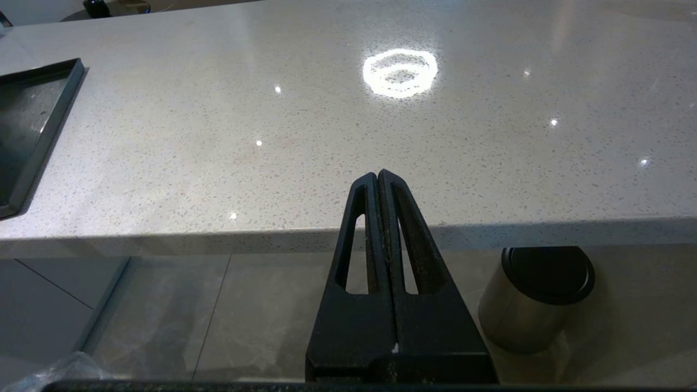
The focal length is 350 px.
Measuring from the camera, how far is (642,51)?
0.441m

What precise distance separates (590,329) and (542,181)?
78.1 centimetres

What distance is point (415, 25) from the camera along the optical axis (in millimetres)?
566

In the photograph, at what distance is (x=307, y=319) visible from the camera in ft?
3.615

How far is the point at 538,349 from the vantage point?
3.090 feet

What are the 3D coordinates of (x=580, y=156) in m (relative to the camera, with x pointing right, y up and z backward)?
(0.216, 0.039, -0.332)

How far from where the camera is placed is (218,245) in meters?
0.328

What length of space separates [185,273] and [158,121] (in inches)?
37.44

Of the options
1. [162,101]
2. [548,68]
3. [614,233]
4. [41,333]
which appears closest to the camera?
[614,233]

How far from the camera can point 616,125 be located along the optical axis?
1.167ft

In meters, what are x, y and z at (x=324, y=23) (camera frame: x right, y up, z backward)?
(-0.050, 0.306, -0.614)

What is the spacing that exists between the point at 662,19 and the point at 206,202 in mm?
642

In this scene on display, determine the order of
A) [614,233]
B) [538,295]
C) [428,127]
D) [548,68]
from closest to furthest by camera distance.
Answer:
[614,233]
[428,127]
[548,68]
[538,295]

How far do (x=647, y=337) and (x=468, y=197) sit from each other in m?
0.677

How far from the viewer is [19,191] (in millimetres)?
379

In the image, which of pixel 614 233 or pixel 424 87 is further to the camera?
pixel 424 87

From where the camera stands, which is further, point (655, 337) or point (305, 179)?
point (655, 337)

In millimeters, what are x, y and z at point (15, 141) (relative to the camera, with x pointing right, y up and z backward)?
(-436, 72, -447)

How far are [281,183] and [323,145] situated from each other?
67mm

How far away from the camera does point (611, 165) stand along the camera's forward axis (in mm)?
320

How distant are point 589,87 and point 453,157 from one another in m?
0.201

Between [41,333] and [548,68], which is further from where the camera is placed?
[41,333]

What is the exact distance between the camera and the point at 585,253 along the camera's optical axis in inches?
34.48
